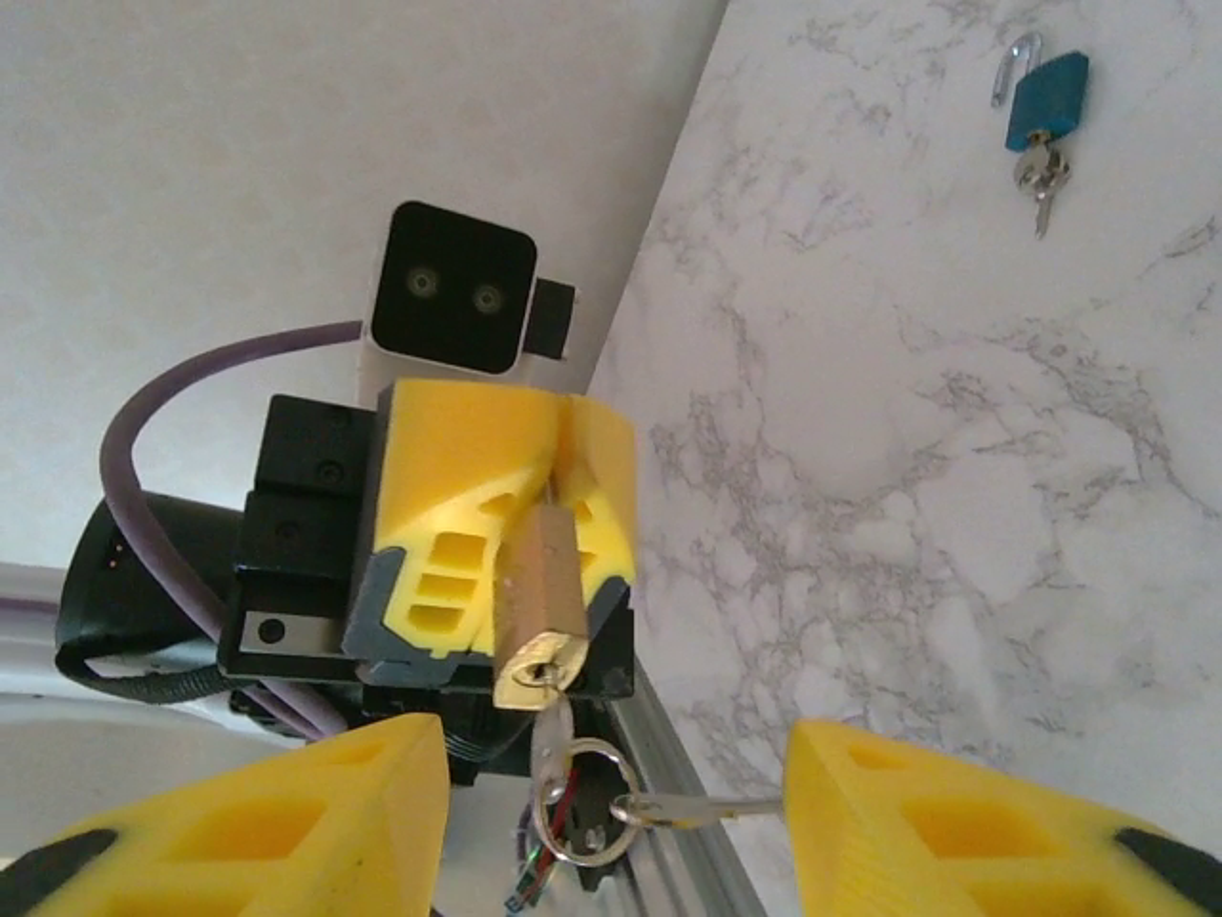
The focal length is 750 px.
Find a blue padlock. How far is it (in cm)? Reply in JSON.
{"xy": [1051, 96], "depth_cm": 25.0}
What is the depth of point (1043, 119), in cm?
25.2
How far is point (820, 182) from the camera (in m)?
0.393
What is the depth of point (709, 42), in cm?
65.4
